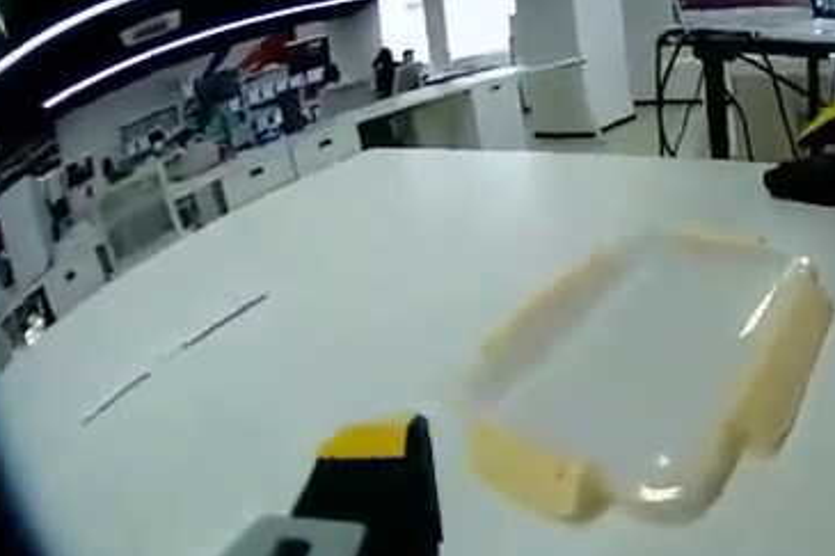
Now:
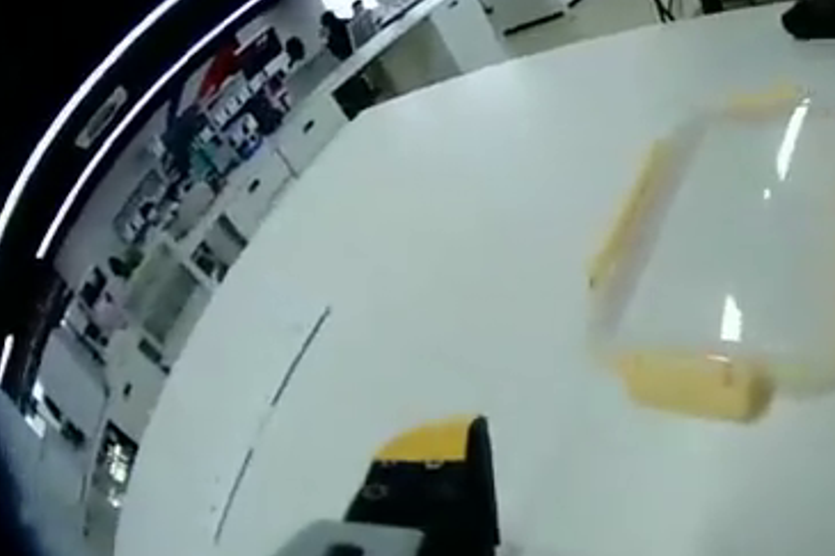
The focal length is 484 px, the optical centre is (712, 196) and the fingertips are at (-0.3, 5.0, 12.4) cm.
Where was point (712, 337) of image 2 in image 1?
[574, 434]
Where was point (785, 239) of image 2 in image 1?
[682, 363]
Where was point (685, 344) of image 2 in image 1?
[544, 432]
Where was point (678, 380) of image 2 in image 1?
[516, 460]
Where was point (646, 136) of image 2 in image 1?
[595, 240]
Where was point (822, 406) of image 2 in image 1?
[657, 531]
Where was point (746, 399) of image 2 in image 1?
[576, 498]
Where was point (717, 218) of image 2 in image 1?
[627, 328]
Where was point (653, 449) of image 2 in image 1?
[468, 519]
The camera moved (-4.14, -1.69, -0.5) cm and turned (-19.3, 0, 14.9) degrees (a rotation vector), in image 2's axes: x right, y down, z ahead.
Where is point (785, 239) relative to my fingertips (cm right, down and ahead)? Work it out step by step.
Match in image 1: (682, 363)
Lens distortion: small
With the camera's turn undone = (682, 363) rotated by (19.3, 0, -14.9) degrees = (705, 197)
Shift in x = 705 - 785 = -80 px
Pixels from centre = 705 - 712 = -7 px
Depth = (focal length * move right - pixels from centre * move ahead) / shift = (484 * (-4.14) - (-7) * (-0.5)) / (-80) = (-2003.76 - 3.5) / (-80) = -2007.26 / (-80) = 25.1 cm
Right of the camera = (x - centre x) * depth / focal length = (785 - 712) * 25.1 / 484 = 3.8 cm
Down from the camera = (y - centre y) * depth / focal length = (239 - 196) * 25.1 / 484 = 2.2 cm
From the fingertips = (right, down, depth) - fingertips = (3.8, 2.2, 25.1) - (-0.3, 5.0, 12.4) = (4.1, -2.8, 12.7) cm
Is that point where the fingertips would close? no
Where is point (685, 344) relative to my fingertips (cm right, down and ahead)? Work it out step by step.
Match in image 1: (544, 432)
Lens distortion: too large to triangulate
Depth by eye: about 22.0 cm
Right of the camera: about -1.3 cm
Down from the camera: about 7.0 cm
From the fingertips = (right, down, depth) - fingertips = (-1.3, 7.0, 22.0) - (-0.3, 5.0, 12.4) = (-1.0, 2.0, 9.6) cm
Is that point where the fingertips would close? no
